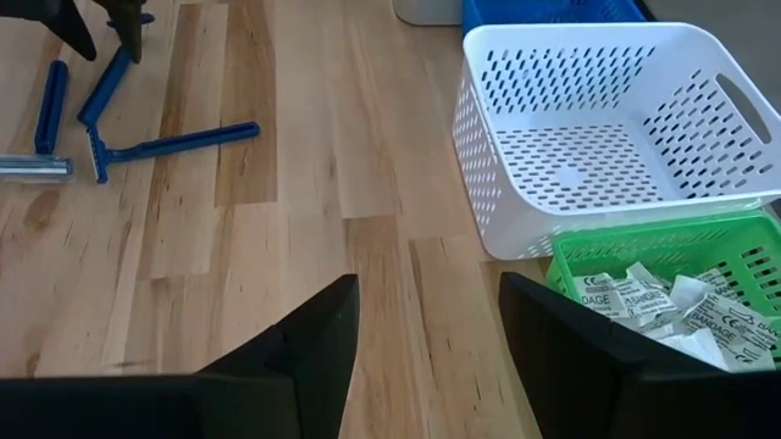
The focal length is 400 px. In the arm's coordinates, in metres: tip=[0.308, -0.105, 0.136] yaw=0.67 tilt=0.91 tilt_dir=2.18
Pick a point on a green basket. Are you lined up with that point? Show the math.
Green basket: at (730, 243)
Spot straight below the gripper: (394, 379)
Error right in the picture ≈ 0.222 m
Error up in the picture ≈ 0.083 m
Picture right, in the arm's axes = (cos(yaw), sin(yaw)) = (cos(0.67), sin(0.67)) = (0.784, 0.621)
Picture up, in the arm's axes = (-sin(yaw), cos(yaw)) = (-0.621, 0.784)
Move = error right · picture right + error up · picture up = 0.222 · (0.784, 0.621) + 0.083 · (-0.621, 0.784) = (0.123, 0.203) m
New position = tip + move = (0.308, -0.105) + (0.123, 0.203) = (0.431, 0.098) m
Length of the move = √(0.123² + 0.203²) = 0.237 m
Lined up (within 0.02 m)? 0.237 ≥ 0.02, so no
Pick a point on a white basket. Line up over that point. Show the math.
White basket: at (605, 138)
Spot straight below the gripper: (394, 379)
Error right in the picture ≈ 0.181 m
Error up in the picture ≈ 0.197 m
Picture right, in the arm's axes = (cos(yaw), sin(yaw)) = (cos(0.67), sin(0.67)) = (0.784, 0.621)
Picture up, in the arm's axes = (-sin(yaw), cos(yaw)) = (-0.621, 0.784)
Move = error right · picture right + error up · picture up = 0.181 · (0.784, 0.621) + 0.197 · (-0.621, 0.784) = (0.020, 0.267) m
New position = tip + move = (0.308, -0.105) + (0.020, 0.267) = (0.328, 0.162) m
Length of the move = √(0.020² + 0.267²) = 0.268 m
Lined up already (within 0.02 m)? 0.268 ≥ 0.02, so no
